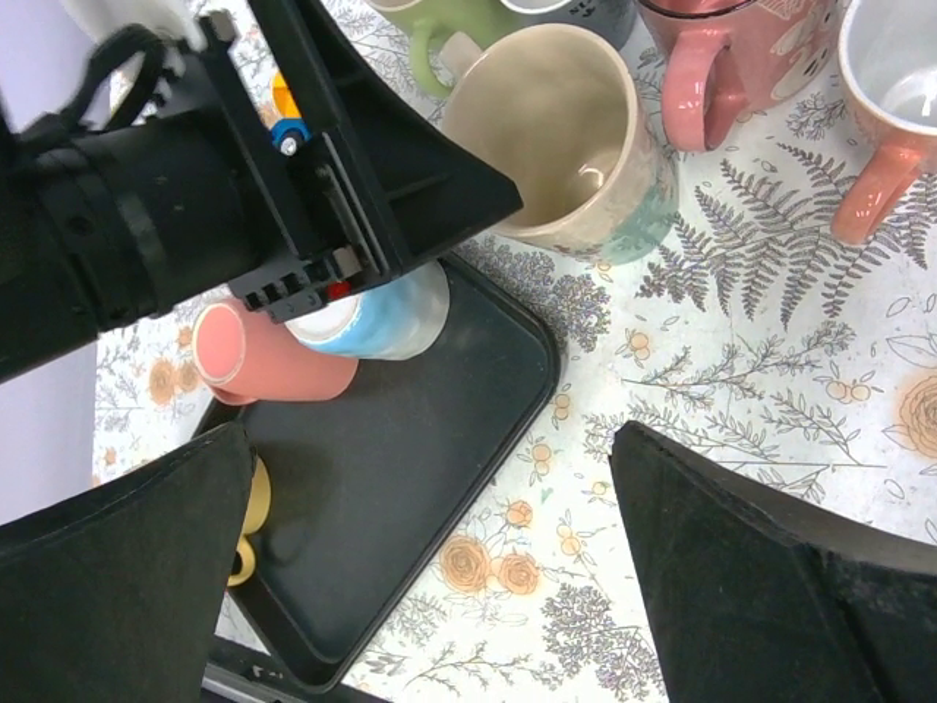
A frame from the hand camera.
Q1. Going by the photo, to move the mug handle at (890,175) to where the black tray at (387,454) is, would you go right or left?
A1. left

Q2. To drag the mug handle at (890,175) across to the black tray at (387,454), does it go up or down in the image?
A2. down

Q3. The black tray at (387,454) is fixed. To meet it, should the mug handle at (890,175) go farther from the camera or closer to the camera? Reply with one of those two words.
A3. farther

